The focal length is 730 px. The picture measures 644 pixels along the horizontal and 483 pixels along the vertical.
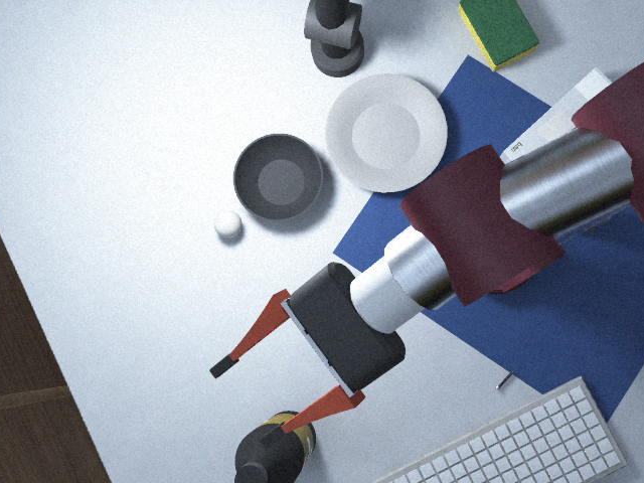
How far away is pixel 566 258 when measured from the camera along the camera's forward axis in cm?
102.2

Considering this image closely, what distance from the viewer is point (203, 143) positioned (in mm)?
1088

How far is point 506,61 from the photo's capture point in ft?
3.421

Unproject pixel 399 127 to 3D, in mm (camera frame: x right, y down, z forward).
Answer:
(113, -166, 1062)

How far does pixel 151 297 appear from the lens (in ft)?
3.493

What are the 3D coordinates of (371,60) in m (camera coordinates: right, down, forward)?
(0.074, -0.267, 1.083)

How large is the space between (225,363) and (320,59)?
52.9cm

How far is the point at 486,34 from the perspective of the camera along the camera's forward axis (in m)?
1.040

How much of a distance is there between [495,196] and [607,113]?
0.316 feet

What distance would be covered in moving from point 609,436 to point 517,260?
56.6 centimetres

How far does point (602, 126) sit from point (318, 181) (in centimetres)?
56.1

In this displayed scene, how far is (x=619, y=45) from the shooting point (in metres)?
1.055

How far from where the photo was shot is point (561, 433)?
976 mm

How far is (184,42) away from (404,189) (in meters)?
0.400

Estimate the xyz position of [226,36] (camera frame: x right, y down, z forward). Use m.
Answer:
(-0.142, -0.306, 1.106)

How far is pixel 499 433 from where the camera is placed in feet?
3.224

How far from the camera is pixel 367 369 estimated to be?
2.025 ft
